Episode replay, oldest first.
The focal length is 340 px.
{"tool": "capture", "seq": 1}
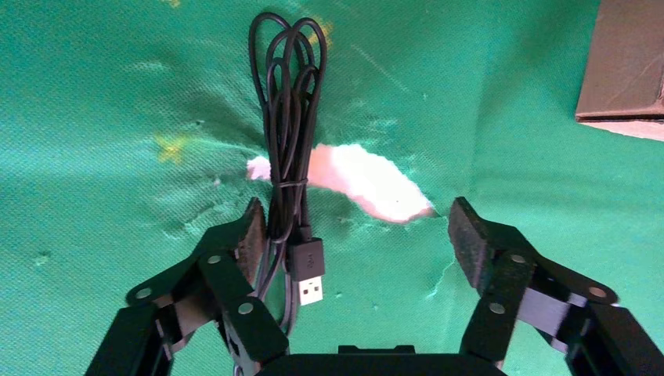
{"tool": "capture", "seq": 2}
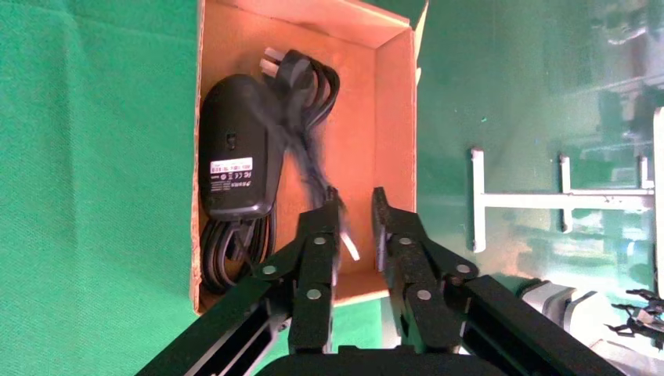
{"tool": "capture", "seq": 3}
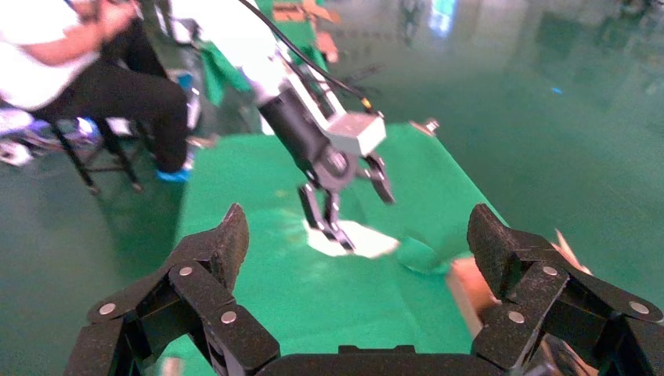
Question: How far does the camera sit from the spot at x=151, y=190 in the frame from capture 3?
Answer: Around 1656 mm.

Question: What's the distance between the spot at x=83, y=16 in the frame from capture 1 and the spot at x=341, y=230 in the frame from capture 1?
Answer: Somewhere around 148 mm.

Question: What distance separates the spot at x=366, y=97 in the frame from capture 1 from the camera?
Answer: The camera is 178 mm from the spot at x=366, y=97 in the frame from capture 1.

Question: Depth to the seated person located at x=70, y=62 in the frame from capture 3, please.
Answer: The camera is 1130 mm from the seated person located at x=70, y=62 in the frame from capture 3.

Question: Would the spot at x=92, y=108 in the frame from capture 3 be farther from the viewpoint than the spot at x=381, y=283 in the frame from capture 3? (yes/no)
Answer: yes

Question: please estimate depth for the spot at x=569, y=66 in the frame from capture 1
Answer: The spot at x=569, y=66 in the frame from capture 1 sits about 215 mm away.

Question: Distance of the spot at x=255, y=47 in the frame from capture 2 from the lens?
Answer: Somewhere near 297 mm.

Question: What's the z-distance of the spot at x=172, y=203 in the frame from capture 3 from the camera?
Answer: Around 1605 mm.

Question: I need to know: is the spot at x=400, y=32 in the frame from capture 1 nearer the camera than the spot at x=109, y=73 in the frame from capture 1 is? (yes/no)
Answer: no

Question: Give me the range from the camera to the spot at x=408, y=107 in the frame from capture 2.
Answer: Close to 339 mm.

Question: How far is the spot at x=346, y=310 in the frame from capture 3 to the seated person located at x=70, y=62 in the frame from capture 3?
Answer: Straight line: 1261 mm.

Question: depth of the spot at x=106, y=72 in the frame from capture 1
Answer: That's 140 mm.

